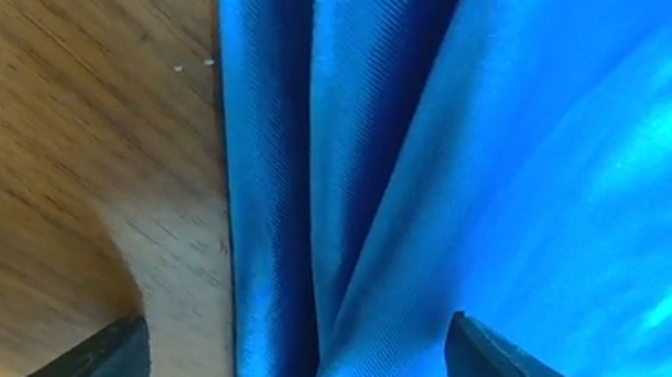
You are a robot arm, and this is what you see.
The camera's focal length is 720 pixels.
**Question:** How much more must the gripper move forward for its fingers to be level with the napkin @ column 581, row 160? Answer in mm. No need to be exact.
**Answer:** 28mm

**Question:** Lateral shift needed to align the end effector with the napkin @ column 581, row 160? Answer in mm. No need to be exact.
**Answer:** 60mm right

